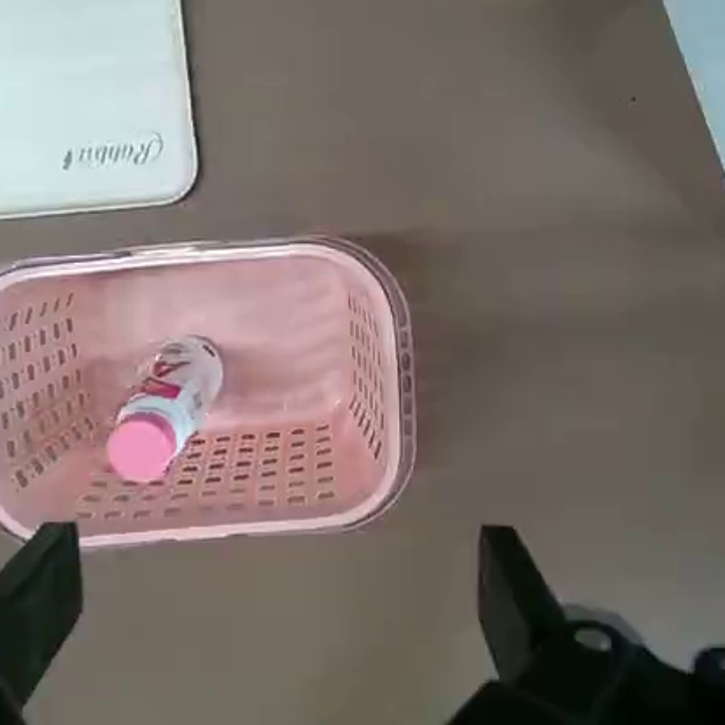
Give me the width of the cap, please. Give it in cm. 3.9 centimeters
